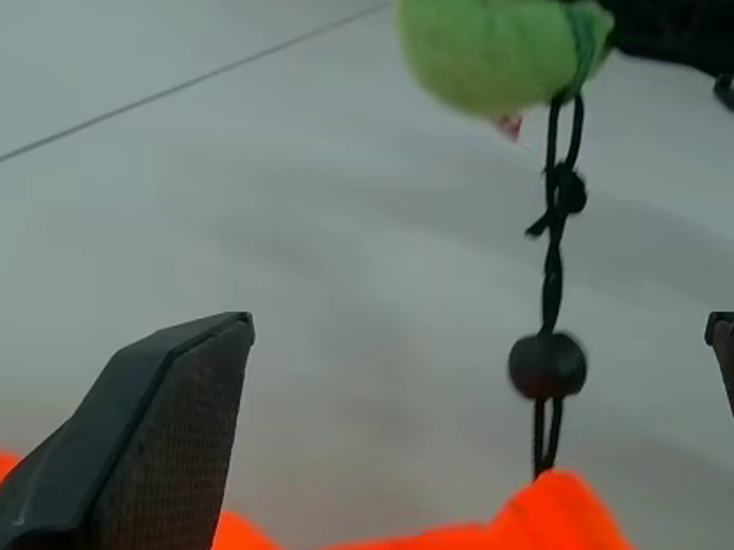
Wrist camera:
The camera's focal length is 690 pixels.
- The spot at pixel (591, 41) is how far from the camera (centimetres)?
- 16.3 centimetres
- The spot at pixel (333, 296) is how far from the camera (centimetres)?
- 24.5 centimetres
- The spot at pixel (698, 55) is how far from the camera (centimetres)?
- 18.1 centimetres
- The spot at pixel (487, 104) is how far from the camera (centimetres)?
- 16.1 centimetres
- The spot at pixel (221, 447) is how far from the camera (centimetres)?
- 9.0 centimetres
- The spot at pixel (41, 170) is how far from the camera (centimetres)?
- 26.3 centimetres
